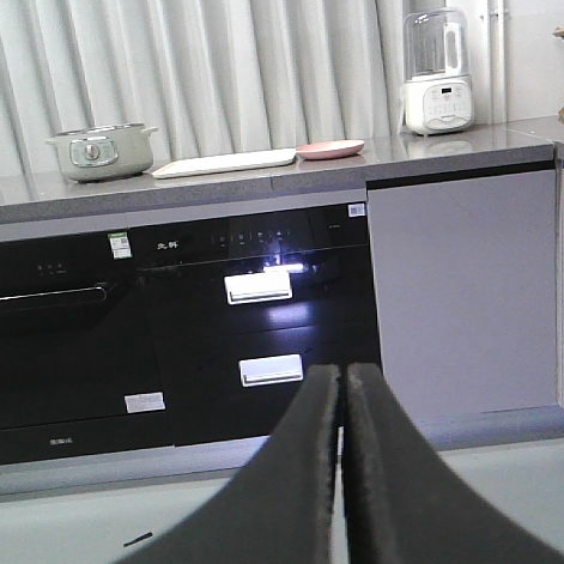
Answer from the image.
- If the robot kept only the right half of the image, would the white blender still be visible?
- yes
- To fix the centring error on the white blender, should the camera be rotated right or left?
- right
- To centre the pot near (107, 152) in view, should the wrist camera pan right or left?
- left
